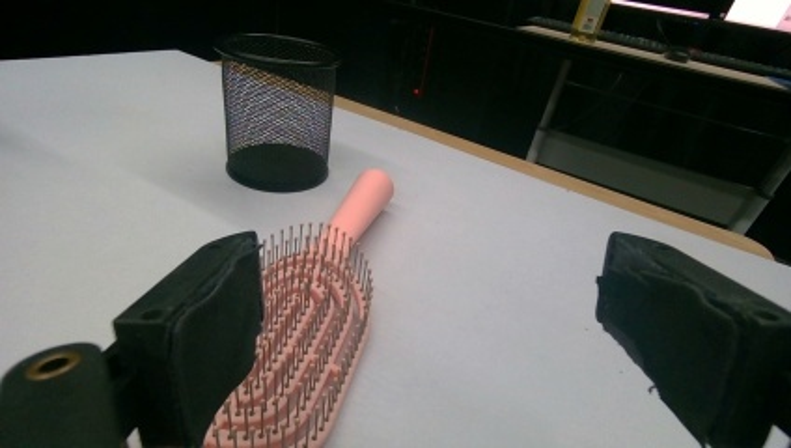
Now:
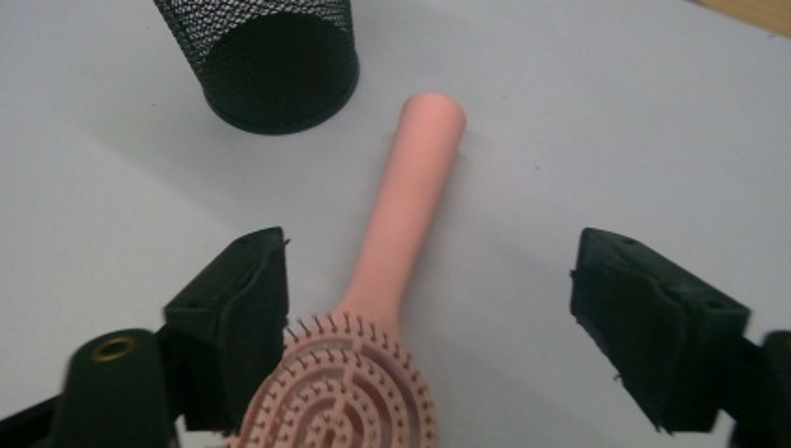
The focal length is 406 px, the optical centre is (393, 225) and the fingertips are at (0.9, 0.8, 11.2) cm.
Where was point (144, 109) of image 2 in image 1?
[182, 171]
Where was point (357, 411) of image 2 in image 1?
[317, 293]
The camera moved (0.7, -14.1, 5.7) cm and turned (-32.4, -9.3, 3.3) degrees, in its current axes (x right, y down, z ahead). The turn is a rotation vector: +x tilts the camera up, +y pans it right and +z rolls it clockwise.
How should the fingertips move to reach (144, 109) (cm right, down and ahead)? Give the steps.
In image 1: (182, 171)
Lens distortion: small
Without the rotation = (182, 171) rotated by (32.4, 9.3, -3.3) degrees = (207, -83)
Parallax in y = -83 - 109 = -192 px
Pixels from centre = -83 - 225 = -308 px
Depth = (focal length * move down - pixels from centre * move ahead) / parallax = (406 * (-14.1) - (-308) * 5.7) / (-192) = (-5724.6 - (-1755.6)) / (-192) = -3969 / (-192) = 20.7 cm
Right of the camera ≈ -12.9 cm
Down from the camera ≈ -5.9 cm
From the fingertips = (right, down, depth) - fingertips = (-12.9, -5.9, 20.7) - (0.9, 0.8, 11.2) = (-13.8, -6.7, 9.5) cm
If I closed now, would that point be between the fingertips? no
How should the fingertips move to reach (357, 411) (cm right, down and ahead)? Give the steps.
In image 1: (317, 293)
Lens distortion: small
Without the rotation = (317, 293) rotated by (32.4, 9.3, -3.3) degrees = (380, 57)
Parallax in y = 57 - 411 = -354 px
Pixels from centre = 57 - 225 = -168 px
Depth = (focal length * move down - pixels from centre * move ahead) / parallax = (406 * (-14.1) - (-168) * 5.7) / (-354) = (-5724.6 - (-957.6)) / (-354) = -4767 / (-354) = 13.5 cm
Right of the camera = (x - centre x) * depth / focal length = (357 - 393) * 13.5 / 406 = -1.2 cm
Down from the camera = (y - centre y) * depth / focal length = (411 - 225) * 13.5 / 406 = 6.2 cm
From the fingertips = (right, down, depth) - fingertips = (-1.2, 6.2, 13.5) - (0.9, 0.8, 11.2) = (-2.1, 5.4, 2.3) cm
If I closed now, would that point be between the fingertips? no
